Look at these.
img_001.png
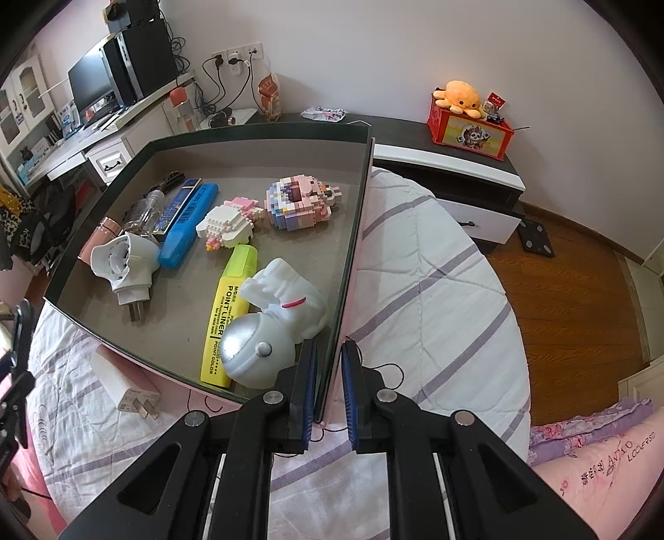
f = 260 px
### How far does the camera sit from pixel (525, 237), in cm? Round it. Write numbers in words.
One hundred six centimetres.

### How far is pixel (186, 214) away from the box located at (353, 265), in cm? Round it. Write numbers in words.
Seventeen centimetres.

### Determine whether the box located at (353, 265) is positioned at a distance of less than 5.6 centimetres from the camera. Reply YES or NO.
NO.

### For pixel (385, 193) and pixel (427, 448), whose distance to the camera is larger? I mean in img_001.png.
Pixel (385, 193).

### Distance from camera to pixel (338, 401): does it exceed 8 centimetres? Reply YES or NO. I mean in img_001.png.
YES.

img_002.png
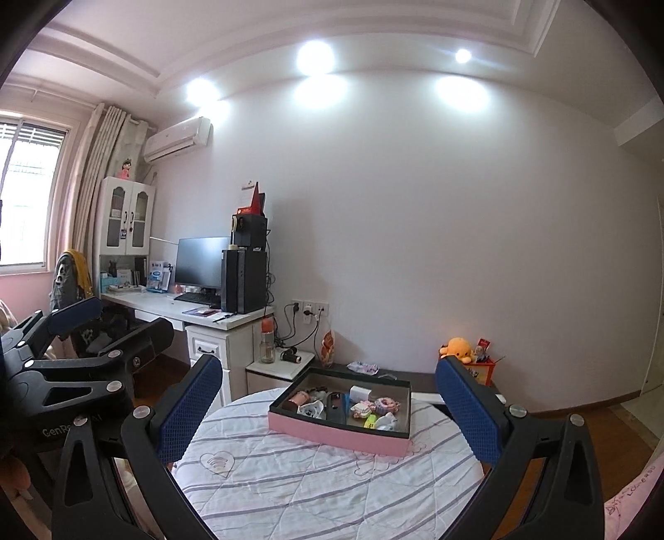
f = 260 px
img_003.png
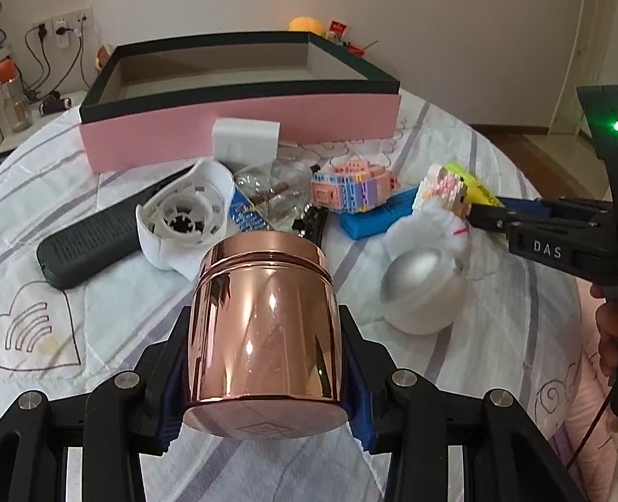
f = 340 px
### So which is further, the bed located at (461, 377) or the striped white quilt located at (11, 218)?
The striped white quilt.

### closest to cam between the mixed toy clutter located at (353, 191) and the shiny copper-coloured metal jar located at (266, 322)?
The shiny copper-coloured metal jar.

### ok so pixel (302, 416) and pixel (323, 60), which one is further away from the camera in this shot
Pixel (323, 60).

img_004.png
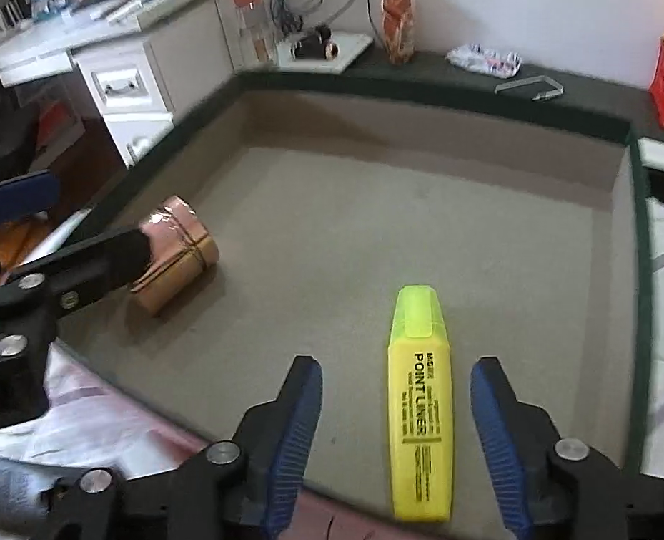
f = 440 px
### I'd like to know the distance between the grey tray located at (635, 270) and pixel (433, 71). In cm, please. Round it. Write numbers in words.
Ninety-nine centimetres.

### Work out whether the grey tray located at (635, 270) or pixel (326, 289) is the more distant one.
Pixel (326, 289).

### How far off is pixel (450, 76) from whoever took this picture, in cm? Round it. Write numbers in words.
Ninety-eight centimetres.

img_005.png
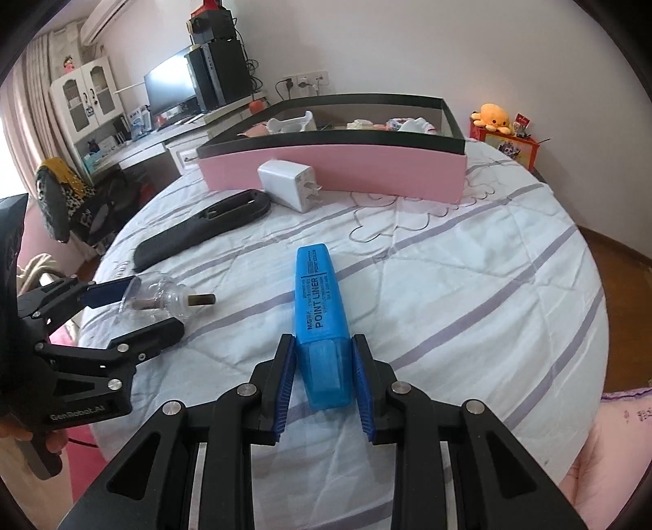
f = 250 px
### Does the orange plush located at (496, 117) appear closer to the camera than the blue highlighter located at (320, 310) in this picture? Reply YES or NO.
NO.

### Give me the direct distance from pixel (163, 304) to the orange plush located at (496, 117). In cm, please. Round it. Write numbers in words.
One hundred twenty-four centimetres.

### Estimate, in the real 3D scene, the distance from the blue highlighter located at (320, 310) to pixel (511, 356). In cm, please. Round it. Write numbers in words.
Ten centimetres.

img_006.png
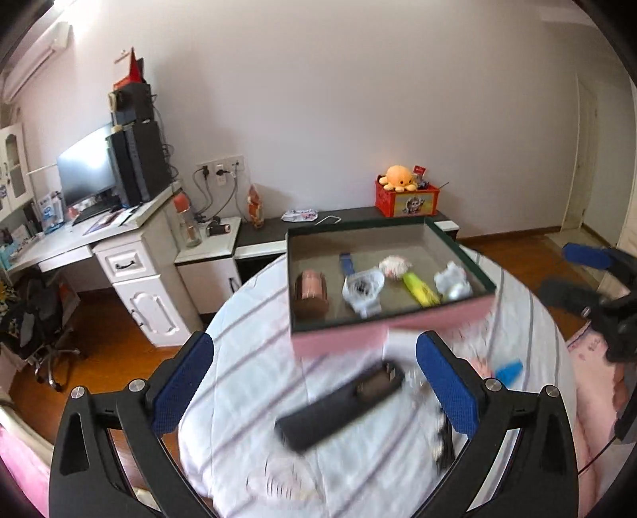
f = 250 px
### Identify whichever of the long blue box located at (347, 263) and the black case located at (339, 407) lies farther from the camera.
The long blue box.

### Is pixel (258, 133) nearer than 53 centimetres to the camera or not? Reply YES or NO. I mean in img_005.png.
YES.

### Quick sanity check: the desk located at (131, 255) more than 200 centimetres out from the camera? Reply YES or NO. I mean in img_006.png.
NO.

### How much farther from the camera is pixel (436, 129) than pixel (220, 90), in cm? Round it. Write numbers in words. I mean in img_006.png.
Twenty-four centimetres.

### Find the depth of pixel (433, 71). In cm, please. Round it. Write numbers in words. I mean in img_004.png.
One hundred one centimetres.

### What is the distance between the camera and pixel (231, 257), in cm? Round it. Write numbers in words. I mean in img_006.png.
One hundred five centimetres.

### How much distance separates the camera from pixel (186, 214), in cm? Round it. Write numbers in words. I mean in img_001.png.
Twenty centimetres.

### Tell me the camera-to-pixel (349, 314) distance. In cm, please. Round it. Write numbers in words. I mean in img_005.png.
Thirteen centimetres.

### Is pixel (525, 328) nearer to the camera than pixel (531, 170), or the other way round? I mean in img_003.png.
Pixel (525, 328).

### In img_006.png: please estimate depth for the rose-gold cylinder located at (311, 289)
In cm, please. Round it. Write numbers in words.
Thirty-one centimetres.

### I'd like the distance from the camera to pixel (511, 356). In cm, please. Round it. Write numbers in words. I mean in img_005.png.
Ten centimetres.

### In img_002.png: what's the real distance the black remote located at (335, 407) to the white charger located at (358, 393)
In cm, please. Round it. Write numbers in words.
Eight centimetres.

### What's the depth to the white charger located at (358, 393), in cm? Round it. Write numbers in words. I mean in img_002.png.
Fifty-eight centimetres.

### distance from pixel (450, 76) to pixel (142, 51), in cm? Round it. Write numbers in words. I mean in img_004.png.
Seventy-two centimetres.

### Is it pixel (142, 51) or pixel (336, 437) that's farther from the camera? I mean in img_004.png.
Pixel (142, 51).

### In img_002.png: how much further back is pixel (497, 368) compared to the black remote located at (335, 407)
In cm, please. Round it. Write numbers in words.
Eighty-two centimetres.

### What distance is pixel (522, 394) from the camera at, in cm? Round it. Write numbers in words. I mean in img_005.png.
Eight centimetres.

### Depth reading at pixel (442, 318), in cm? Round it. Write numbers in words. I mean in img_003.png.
Fifteen centimetres.

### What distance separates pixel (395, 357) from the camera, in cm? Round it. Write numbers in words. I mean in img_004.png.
Eighteen centimetres.

